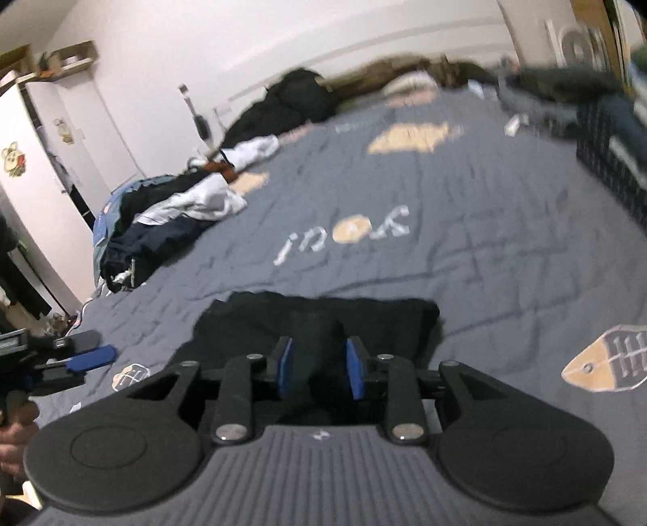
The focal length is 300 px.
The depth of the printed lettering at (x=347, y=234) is 41.5 cm.
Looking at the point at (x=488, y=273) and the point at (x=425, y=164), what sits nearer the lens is the point at (x=488, y=273).
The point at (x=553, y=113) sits 37.2 cm from the camera.
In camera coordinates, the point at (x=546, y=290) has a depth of 21.5 cm.
